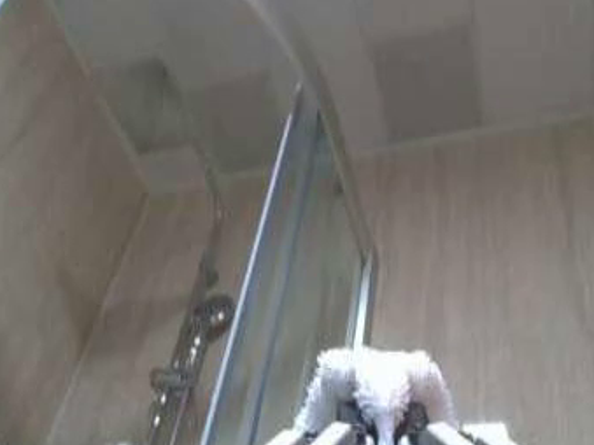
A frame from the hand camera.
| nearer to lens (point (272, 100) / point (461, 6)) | Point (461, 6). |
